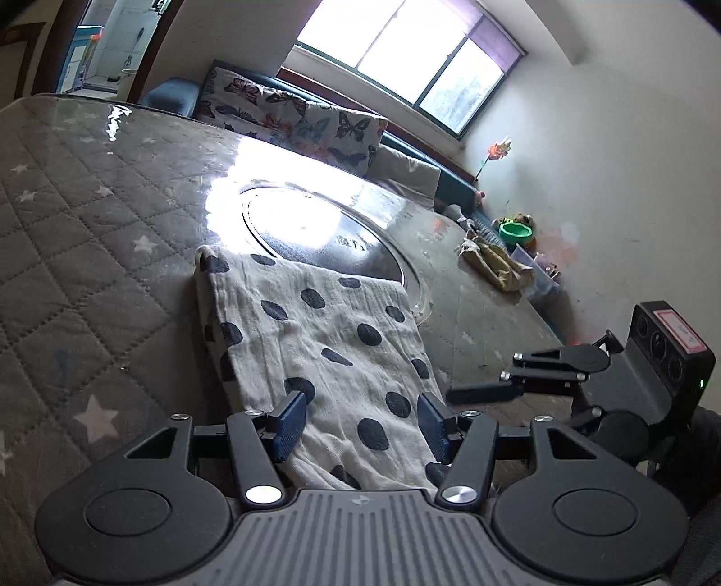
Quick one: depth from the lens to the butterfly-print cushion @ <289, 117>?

Approximately 1642 mm.

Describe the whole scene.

A black gripper is at a spotted cloth on a table with a shiny, star-patterned quilted cover and a round turntable. A second robotic device is at the right, and assorted items sit near the far right edge of the table. Behind it are a blue seat with patterned cushions, a large window and a pale wall.

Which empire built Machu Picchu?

The Inca Empire

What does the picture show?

A robot gripper reaches toward a spotted cloth lying on a covered table in a bright room.

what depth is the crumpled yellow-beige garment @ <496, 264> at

About 766 mm.

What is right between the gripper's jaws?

A white cloth with dark spots

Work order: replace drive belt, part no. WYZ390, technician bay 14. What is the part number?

WYZ390

